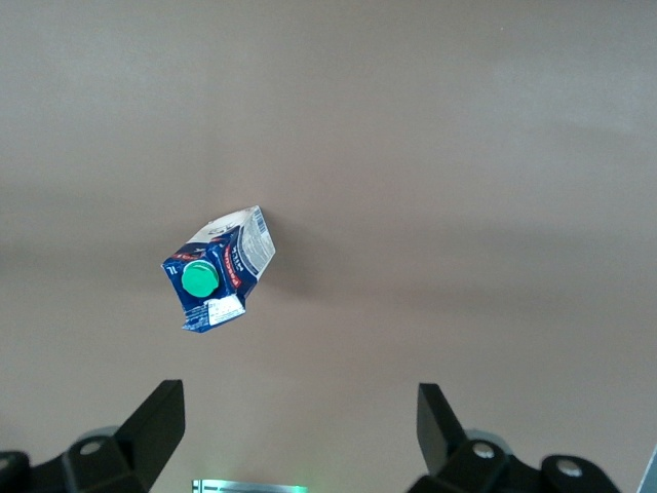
> What distance separates the spot at pixel (302, 469) from the camera (centimeters)?
Roughly 66.8 cm
> Please verify whether the lens is less than 100 cm from the spot at pixel (31, 130). Write 1 for yes and 0 for no.
1
> How far does the camera sit from the spot at pixel (8, 346) (centimeters)?
Roughly 60.1 cm
> What's the distance to the spot at pixel (442, 202) from the camera position (centimeters)?
Roughly 53.5 cm
> Quick check: how far is the spot at pixel (452, 182) from the spot at pixel (442, 202) (centimeters)?
Roughly 2.9 cm
> Now find how far the spot at pixel (279, 217) is from the spot at pixel (31, 130). (Unit: centimeters)
Roughly 33.9 cm
> The spot at pixel (452, 182) is less than 30 cm from camera, true? Write 1 for yes and 0 for no.
0
> Depth to the spot at pixel (186, 372), please. (Unit: centimeters)
Roughly 61.3 cm
